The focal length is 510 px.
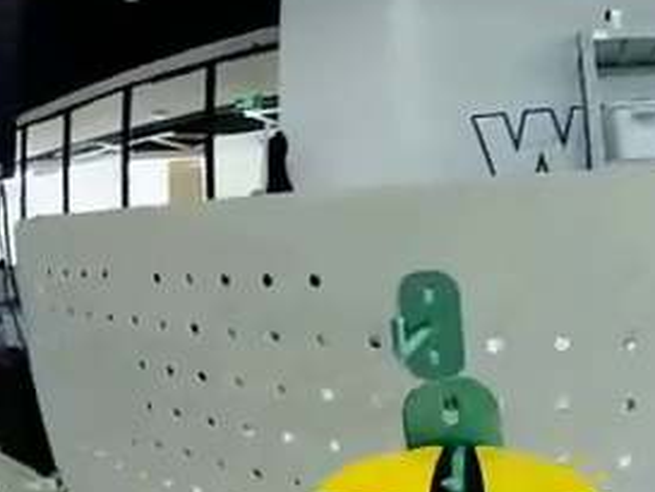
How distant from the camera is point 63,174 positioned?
5.007 meters

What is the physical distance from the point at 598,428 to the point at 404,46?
270.4 centimetres

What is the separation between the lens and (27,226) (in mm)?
346

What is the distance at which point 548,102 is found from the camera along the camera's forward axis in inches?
92.44

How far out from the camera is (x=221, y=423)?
0.258 meters

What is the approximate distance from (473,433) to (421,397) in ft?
0.057

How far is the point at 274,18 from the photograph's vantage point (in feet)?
11.335

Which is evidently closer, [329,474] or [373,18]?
[329,474]

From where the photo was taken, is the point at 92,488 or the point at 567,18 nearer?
the point at 92,488

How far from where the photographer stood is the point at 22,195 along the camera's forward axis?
16.963 feet

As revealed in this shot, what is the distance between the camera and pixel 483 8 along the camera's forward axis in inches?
96.23

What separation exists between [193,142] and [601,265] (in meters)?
4.291

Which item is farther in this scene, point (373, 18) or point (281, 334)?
point (373, 18)

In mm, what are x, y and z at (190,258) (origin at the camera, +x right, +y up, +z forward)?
(-71, -7, 255)

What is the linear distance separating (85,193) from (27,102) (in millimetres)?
1327

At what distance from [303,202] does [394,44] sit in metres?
2.601

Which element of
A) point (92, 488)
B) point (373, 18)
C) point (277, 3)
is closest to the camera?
point (92, 488)

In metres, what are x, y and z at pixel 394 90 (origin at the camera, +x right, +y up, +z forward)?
(0.337, 0.820, 2.572)

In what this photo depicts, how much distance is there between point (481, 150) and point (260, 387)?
8.213ft

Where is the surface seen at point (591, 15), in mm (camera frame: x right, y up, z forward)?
(1327, 1211, 2182)

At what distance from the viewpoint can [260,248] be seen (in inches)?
9.16

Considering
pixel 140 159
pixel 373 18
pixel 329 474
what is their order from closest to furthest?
pixel 329 474, pixel 373 18, pixel 140 159

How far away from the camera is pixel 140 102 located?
4.447 m
